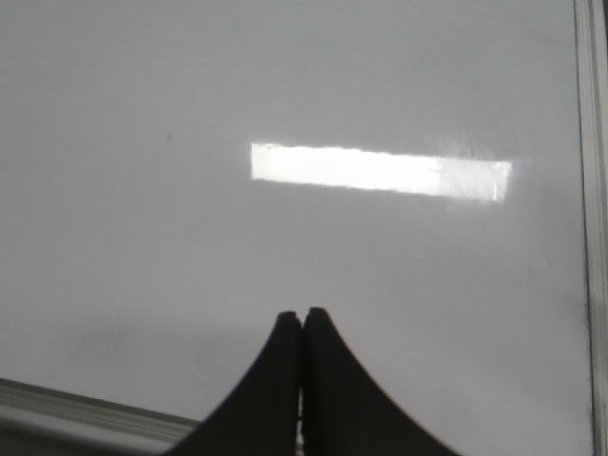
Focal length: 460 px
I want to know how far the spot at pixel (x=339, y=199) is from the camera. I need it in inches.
10.7 in
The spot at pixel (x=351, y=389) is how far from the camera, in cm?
7.9 cm
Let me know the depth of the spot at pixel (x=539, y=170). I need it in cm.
27.8 cm
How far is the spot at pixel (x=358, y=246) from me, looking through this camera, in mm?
260 mm
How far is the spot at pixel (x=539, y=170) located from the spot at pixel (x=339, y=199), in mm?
120 mm
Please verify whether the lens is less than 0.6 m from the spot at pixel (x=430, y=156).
yep
